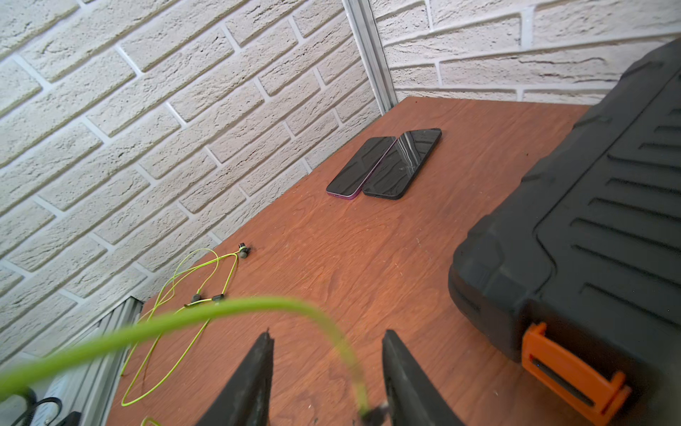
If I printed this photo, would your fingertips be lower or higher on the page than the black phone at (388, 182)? Lower.
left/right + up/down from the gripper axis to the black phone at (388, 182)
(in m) Right by 0.084 m; down by 0.035 m.
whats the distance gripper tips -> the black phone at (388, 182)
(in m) Roughly 0.280 m.
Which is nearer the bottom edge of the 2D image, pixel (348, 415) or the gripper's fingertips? Pixel (348, 415).
